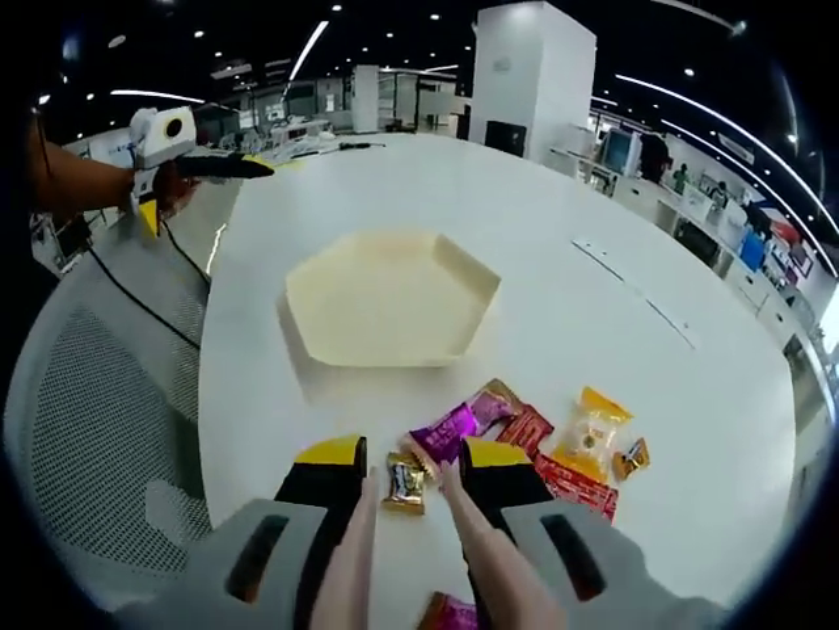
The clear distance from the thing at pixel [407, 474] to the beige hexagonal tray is 2.6 inches.
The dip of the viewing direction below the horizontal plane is 43°.
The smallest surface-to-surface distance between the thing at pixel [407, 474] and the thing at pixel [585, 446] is 3.6 inches.
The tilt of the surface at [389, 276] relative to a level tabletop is 1°.
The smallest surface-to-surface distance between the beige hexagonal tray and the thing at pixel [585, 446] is 4.0 inches.
